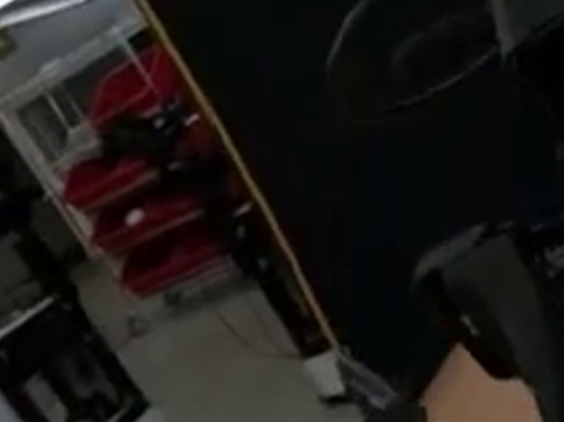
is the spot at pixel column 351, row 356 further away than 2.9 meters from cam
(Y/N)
N
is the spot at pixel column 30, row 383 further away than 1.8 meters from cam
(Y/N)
Y
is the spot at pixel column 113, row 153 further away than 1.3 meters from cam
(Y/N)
Y
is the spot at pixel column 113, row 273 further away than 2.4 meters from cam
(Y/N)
Y
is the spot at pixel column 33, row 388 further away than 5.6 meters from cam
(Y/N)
N
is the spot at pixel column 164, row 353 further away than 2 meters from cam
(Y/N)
Y
